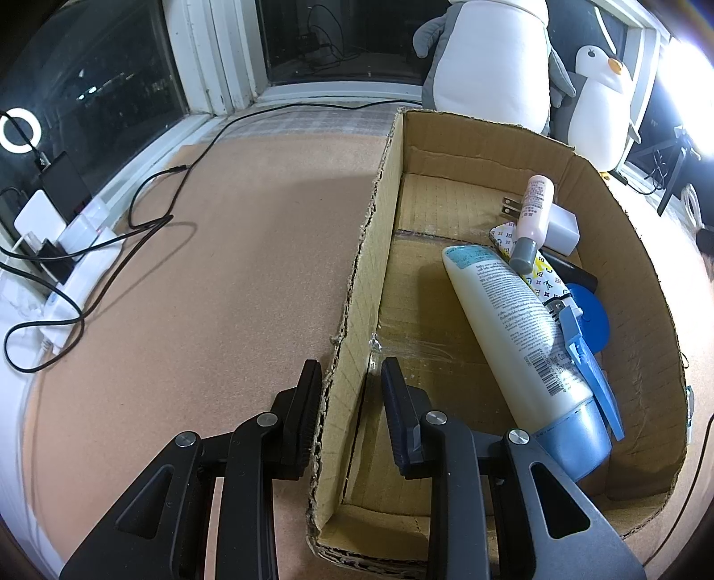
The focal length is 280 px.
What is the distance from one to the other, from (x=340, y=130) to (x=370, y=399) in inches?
11.93

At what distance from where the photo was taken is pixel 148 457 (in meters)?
0.105

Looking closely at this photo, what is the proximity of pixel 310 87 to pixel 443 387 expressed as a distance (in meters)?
0.486

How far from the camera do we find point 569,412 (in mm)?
75

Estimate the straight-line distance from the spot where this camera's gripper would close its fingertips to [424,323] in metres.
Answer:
0.046

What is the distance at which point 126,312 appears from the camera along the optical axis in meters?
0.157

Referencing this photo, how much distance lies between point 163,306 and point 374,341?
0.146m

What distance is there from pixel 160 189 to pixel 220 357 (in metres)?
0.239

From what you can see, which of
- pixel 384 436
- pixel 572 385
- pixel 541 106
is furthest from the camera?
pixel 541 106

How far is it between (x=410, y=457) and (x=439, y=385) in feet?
0.203

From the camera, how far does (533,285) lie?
0.132 metres

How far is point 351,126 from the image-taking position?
11.64 inches

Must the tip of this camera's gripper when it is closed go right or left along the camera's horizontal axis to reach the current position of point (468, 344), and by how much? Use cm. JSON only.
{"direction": "right", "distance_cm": 6.1}

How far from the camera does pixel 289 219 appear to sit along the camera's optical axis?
0.196m

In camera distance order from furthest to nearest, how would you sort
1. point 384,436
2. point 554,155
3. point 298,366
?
point 554,155
point 298,366
point 384,436

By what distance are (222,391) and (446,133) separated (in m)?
0.239

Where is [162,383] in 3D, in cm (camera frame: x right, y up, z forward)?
(-11.3, -5.2, 13.0)

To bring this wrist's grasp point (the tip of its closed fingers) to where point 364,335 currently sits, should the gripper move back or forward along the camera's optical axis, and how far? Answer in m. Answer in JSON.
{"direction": "back", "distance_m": 0.022}

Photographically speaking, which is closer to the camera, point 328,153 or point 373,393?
point 373,393

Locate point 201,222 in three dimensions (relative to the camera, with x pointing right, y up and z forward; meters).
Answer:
(-0.129, 0.064, 0.203)

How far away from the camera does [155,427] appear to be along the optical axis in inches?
4.55

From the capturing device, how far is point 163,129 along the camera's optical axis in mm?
299

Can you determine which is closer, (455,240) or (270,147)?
(455,240)

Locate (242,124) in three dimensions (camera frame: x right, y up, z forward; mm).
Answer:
(-165, 261, 332)

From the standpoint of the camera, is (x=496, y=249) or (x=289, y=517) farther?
(x=496, y=249)

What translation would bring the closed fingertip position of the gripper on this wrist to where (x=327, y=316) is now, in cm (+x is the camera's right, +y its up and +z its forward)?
(-1.3, 2.4, 2.1)

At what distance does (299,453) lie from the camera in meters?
0.066
